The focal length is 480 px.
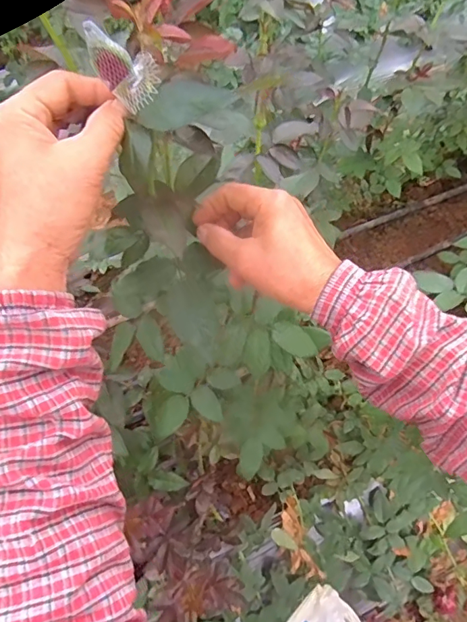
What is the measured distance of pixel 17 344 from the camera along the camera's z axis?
0.262m

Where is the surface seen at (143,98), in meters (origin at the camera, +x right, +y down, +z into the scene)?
(-0.058, -0.137, 0.309)

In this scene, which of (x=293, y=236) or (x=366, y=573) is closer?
(x=293, y=236)

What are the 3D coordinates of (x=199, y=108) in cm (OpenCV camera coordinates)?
(-2.2, -13.0, 30.9)

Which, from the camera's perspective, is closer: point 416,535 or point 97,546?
point 97,546

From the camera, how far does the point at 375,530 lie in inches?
40.00

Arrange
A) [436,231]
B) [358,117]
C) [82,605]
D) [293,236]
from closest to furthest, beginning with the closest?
1. [82,605]
2. [293,236]
3. [358,117]
4. [436,231]

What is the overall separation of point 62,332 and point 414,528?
40.80 inches

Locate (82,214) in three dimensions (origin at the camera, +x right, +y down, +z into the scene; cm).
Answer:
(-9.1, -5.8, 29.0)

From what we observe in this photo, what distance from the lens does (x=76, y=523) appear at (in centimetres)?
26.5

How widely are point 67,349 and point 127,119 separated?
0.153 meters

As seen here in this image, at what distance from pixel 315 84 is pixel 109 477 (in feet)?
2.350

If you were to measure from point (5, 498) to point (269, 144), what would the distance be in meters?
0.432

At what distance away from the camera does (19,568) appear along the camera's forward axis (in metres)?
0.242

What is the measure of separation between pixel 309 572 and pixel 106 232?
0.861 meters

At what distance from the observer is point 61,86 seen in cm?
30.5

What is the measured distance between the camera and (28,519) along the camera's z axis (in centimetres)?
24.7

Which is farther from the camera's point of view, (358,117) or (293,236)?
(358,117)

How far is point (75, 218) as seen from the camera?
0.938ft

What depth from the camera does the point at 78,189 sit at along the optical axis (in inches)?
11.12

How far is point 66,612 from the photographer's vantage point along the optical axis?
0.805ft

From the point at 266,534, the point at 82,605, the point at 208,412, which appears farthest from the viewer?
the point at 266,534
